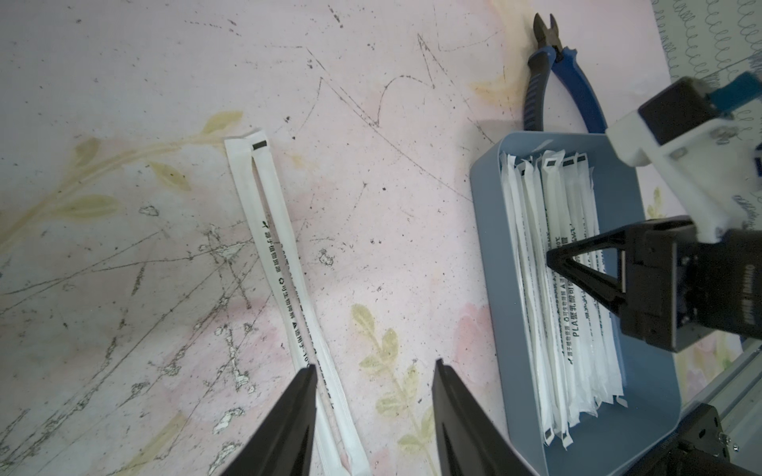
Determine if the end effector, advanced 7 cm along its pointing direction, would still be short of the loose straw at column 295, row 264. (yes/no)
Yes.

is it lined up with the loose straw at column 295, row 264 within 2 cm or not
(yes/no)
No.

